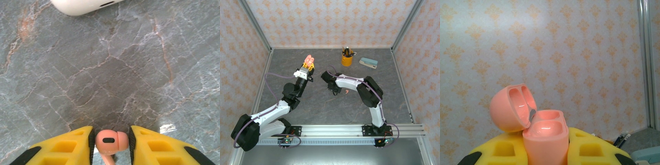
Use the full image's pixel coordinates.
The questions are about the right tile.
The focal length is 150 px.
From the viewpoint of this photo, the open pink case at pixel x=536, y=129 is 7 centimeters away.
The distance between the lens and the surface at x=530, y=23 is 57 centimeters.
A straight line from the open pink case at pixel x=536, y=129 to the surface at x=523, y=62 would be 51 centimeters long.
